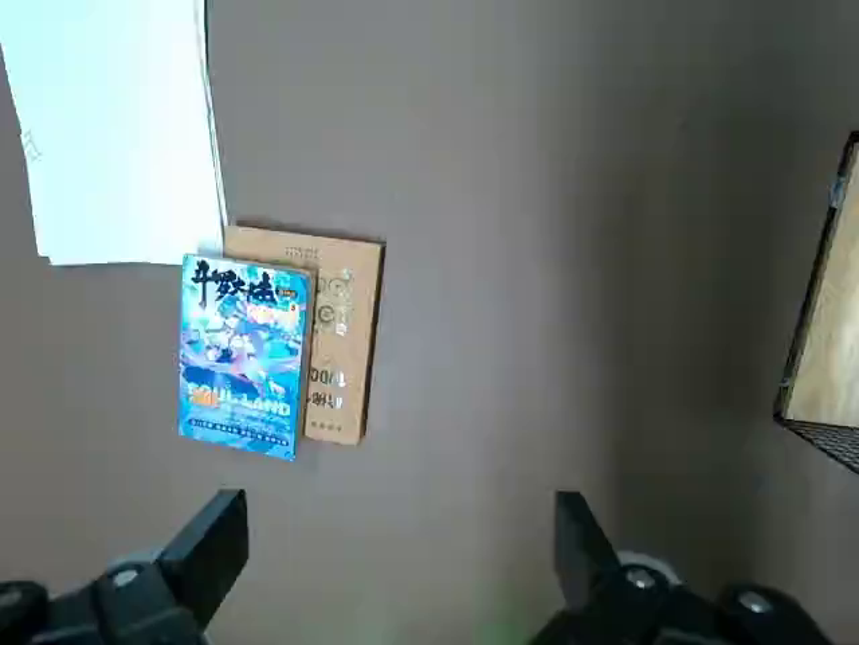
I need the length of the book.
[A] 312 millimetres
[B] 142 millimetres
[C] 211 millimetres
[C]
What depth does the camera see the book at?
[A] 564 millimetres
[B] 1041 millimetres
[A]
